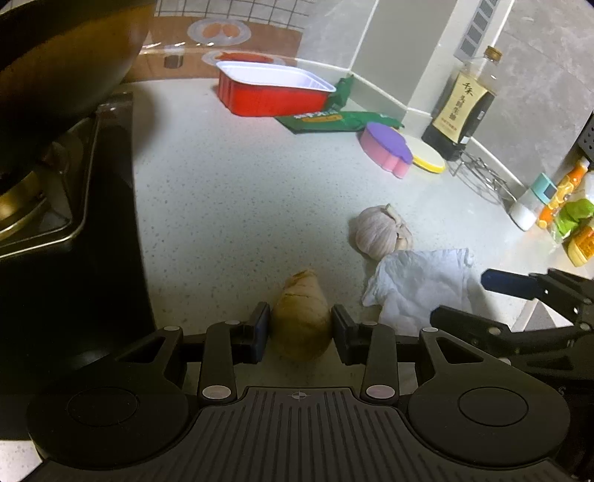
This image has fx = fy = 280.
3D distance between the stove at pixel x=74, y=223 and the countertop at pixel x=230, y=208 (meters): 0.13
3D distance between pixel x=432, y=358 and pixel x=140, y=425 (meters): 0.08
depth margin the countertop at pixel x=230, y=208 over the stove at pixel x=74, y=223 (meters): 0.07
